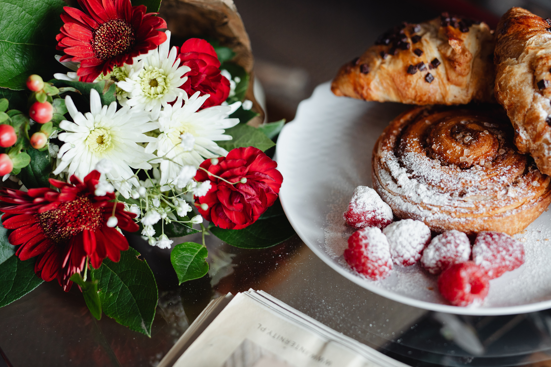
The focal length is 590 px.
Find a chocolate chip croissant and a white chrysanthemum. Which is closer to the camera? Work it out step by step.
Chocolate chip croissant: pixel (423, 65), depth ≈ 38.8 cm
White chrysanthemum: pixel (104, 140), depth ≈ 32.6 cm
Comparison: 32.6 < 38.8
Closer: white chrysanthemum
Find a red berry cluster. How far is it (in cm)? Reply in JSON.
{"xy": [3, 130], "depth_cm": 29.8}
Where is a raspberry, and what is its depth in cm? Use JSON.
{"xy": [497, 253], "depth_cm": 31.4}
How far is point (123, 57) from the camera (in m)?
0.315
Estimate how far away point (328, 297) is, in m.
0.348
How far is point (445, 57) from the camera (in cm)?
38.6
